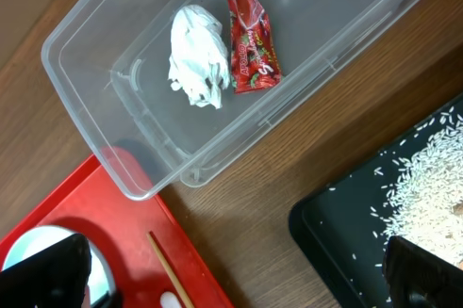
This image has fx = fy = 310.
Operator: Is the white tissue @ (198,55) to your left, gripper-wise?
Robot: Yes
Operator: which way to nudge the arm for the black tray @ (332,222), left or right
Robot: Right
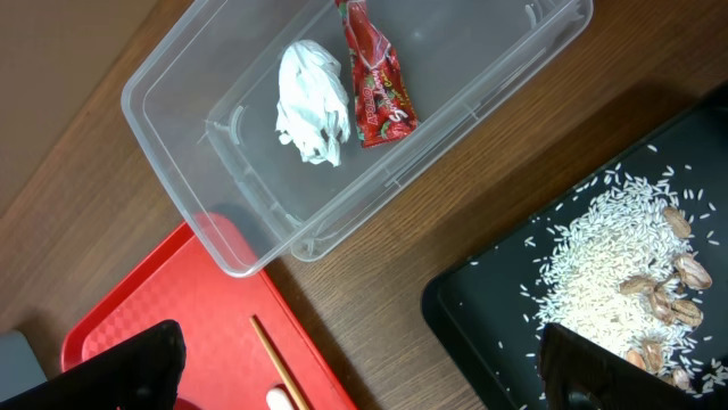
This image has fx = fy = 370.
Operator: Is the red wrapper to your left, gripper-wise?
Robot: No
Operator: which way to nudge the arm for the black tray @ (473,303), left or right
Robot: Right
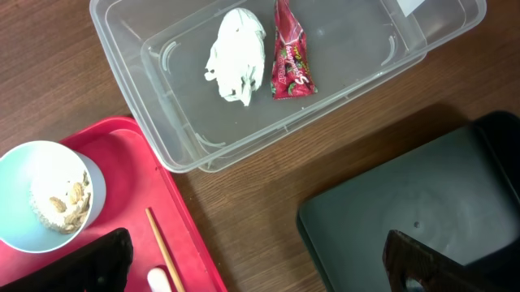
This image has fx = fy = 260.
Operator: Is the white tissue @ (237,55) to your left, gripper-wise?
Robot: Yes
Operator: which way to nudge the arm for the red wrapper, left or right
Robot: Right
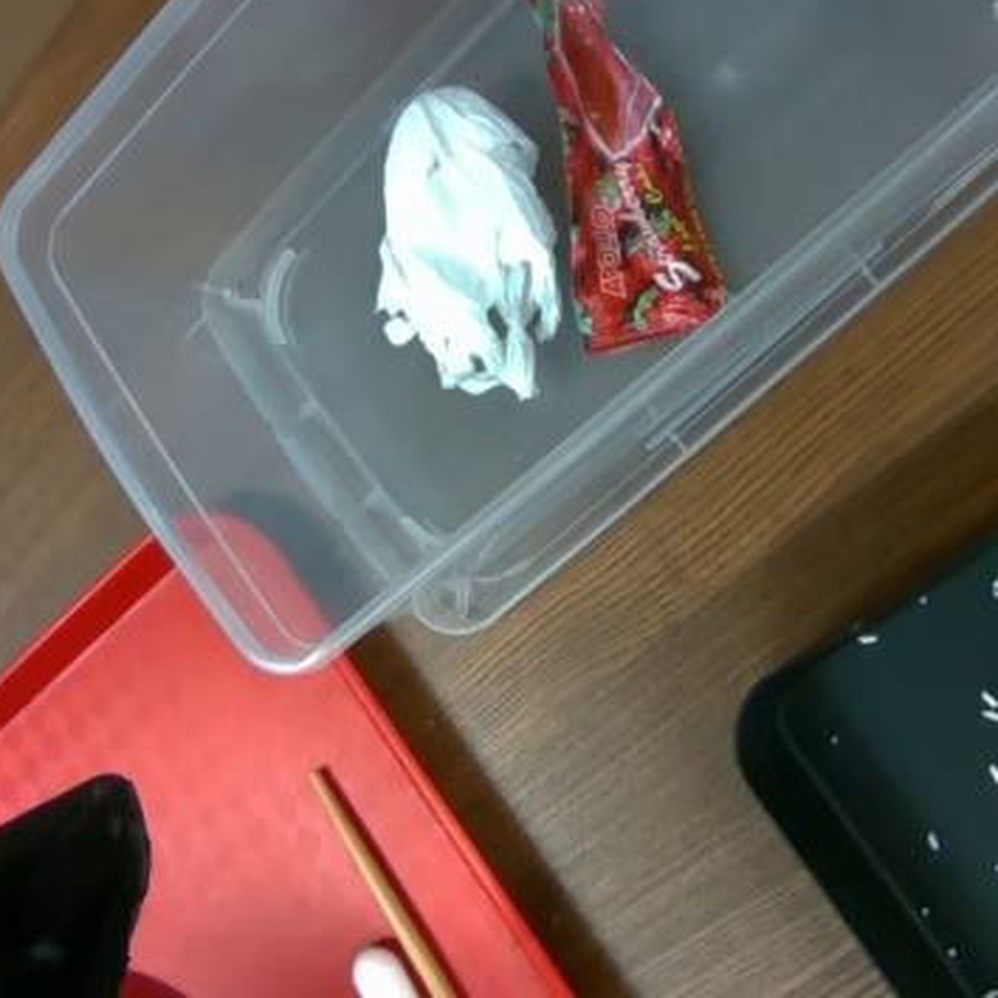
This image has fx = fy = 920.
Operator: Is the black tray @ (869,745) to your left, gripper-wise?
Robot: No
Operator: which way to nudge the arm for the white tissue @ (469,226), left or right
Robot: Left
